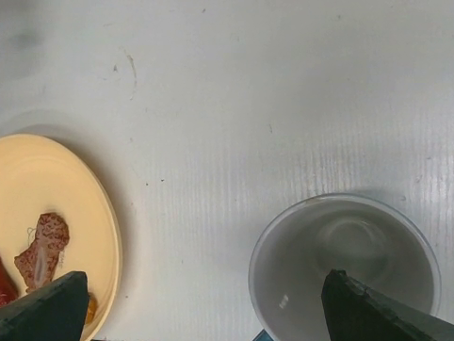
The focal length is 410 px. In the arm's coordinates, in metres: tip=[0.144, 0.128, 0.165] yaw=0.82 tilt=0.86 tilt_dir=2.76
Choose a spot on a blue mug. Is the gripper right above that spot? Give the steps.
Blue mug: at (294, 283)
Spot straight below the gripper: (247, 257)
Error right in the image ~ 0.016 m
Error up in the image ~ -0.019 m
Image right, in the arm's axes = (cos(yaw), sin(yaw)) = (cos(0.82), sin(0.82)) = (0.682, 0.731)
Image up, in the arm's axes = (-sin(yaw), cos(yaw)) = (-0.731, 0.682)
Move = error right * image right + error up * image up = 0.016 * (0.682, 0.731) + (-0.019) * (-0.731, 0.682) = (0.025, -0.001) m
New position = tip + move = (0.144, 0.128) + (0.025, -0.001) = (0.169, 0.127) m
Length of the move = sqrt(0.025**2 + (-0.001)**2) = 0.025 m
Lined up (within 0.02 m)? 0.025 >= 0.02, so no
